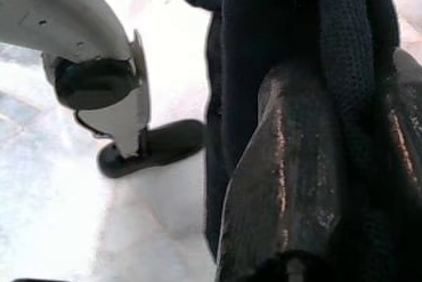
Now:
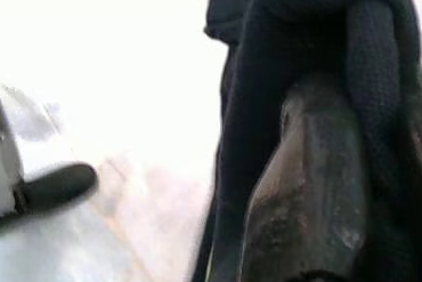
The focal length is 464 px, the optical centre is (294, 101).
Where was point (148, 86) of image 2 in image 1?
[135, 11]
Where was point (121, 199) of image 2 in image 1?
hidden
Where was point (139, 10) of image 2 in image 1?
out of view
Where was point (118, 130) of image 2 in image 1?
hidden
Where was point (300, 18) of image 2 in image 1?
on the gripper
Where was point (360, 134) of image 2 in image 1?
on the gripper
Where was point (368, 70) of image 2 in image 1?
on the gripper
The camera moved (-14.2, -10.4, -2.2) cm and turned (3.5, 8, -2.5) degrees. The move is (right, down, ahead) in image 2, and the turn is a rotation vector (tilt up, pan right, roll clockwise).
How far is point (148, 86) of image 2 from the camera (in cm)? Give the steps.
Match in image 1: (135, 11)
Lens distortion: small
Corrected for the turn = (135, 11) rotated by (-3.5, -8, 2.5) degrees = (64, 27)
Disparity in x = 64 - 148 = -84 px
Pixels from centre = 64 - 294 = -230 px
Depth = (focal length × move right - pixels from centre × move ahead) / disparity = (464 × (-14.2) - (-230) × (-2.2)) / (-84) = (-6588.8 - 506) / (-84) = -7094.8 / (-84) = 84.5 cm
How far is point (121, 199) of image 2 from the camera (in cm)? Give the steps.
Match in image 1: hidden, so can't triangulate
Depth by eye ≈ 75.7 cm
